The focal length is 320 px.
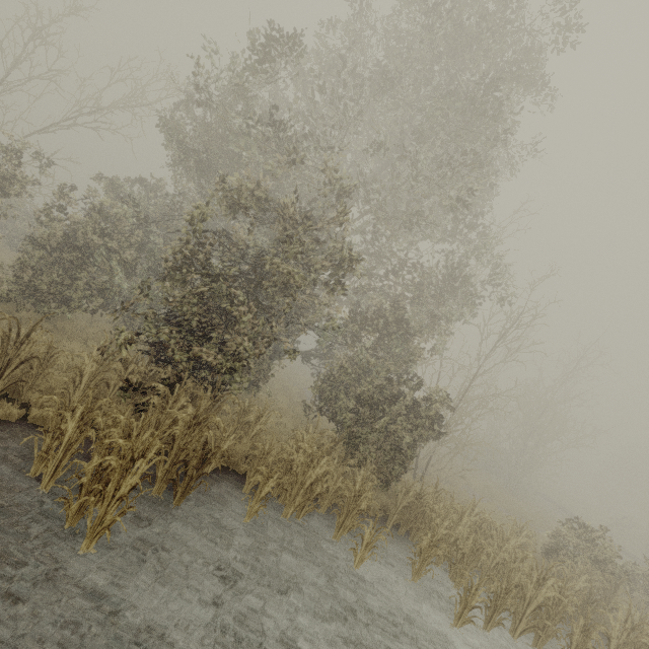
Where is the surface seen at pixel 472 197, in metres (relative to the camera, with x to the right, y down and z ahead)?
(6.29, -5.42, 13.83)

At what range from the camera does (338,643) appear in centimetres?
500

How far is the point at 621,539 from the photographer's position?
1294 inches

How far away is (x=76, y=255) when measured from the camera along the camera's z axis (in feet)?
32.6

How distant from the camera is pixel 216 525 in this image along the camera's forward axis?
20.0 feet

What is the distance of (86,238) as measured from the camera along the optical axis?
10.2m

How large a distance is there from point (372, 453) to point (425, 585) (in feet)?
11.0

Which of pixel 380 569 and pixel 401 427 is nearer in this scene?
pixel 380 569

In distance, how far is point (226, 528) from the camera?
20.1 ft

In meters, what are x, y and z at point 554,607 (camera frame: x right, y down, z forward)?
(5.31, 6.55, 7.50)

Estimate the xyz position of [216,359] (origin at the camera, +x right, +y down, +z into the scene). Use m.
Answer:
(-2.61, 0.85, 7.84)

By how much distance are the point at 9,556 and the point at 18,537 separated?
0.93 feet

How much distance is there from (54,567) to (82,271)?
33.4ft

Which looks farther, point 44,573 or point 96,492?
point 96,492

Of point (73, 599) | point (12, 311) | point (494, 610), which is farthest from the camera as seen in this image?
point (12, 311)

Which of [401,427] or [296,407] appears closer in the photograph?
[401,427]

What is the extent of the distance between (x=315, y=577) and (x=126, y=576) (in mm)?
3388

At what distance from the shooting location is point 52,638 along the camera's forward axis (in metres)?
3.32

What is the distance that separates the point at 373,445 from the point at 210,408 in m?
5.39

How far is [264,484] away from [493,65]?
1497 centimetres

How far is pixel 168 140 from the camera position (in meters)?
11.9

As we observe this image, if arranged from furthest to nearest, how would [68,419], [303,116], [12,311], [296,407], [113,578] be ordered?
[296,407] → [303,116] → [12,311] → [68,419] → [113,578]

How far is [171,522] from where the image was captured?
5.59 metres
